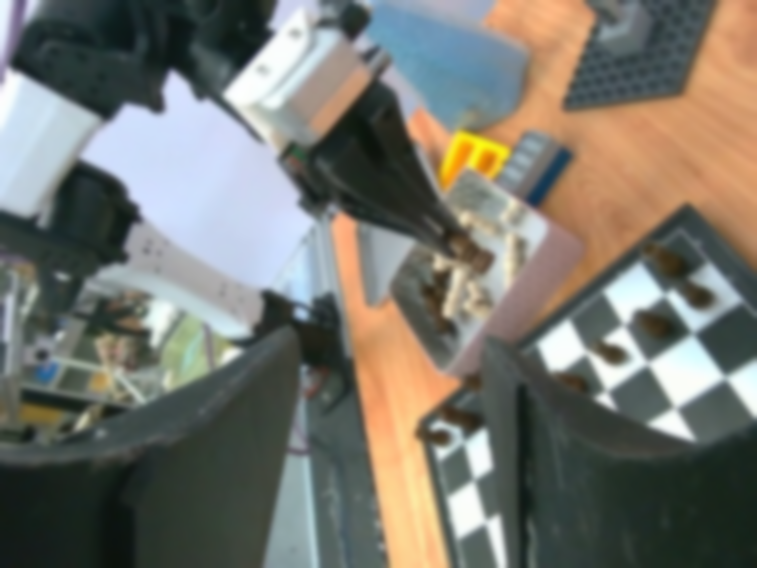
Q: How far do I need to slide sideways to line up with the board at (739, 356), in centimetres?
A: 20.6 right
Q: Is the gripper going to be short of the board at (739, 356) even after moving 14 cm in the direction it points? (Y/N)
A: N.
